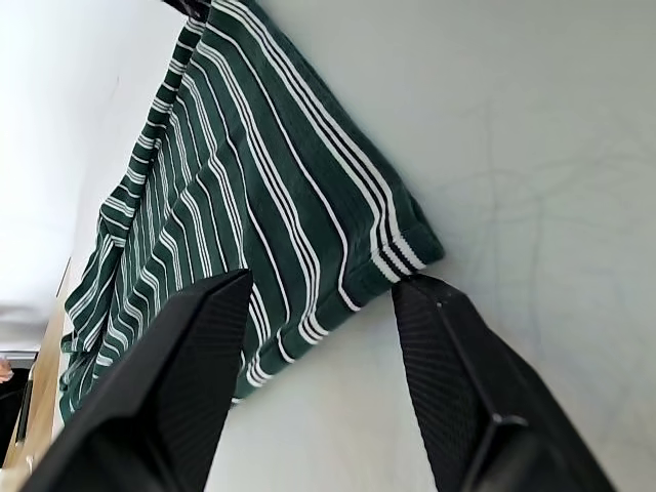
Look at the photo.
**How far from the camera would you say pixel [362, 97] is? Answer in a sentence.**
The depth at pixel [362, 97] is 0.120 metres.

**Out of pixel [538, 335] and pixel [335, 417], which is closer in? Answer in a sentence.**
The nearer to the camera, of pixel [538, 335] and pixel [335, 417], is pixel [538, 335].

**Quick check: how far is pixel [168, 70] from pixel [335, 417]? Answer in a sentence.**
The distance of pixel [168, 70] from pixel [335, 417] is about 0.326 metres.

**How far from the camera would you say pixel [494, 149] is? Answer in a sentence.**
Pixel [494, 149] has a depth from the camera of 0.085 metres.

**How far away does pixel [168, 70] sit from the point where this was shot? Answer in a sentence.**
The z-distance from the camera to pixel [168, 70] is 0.283 metres.

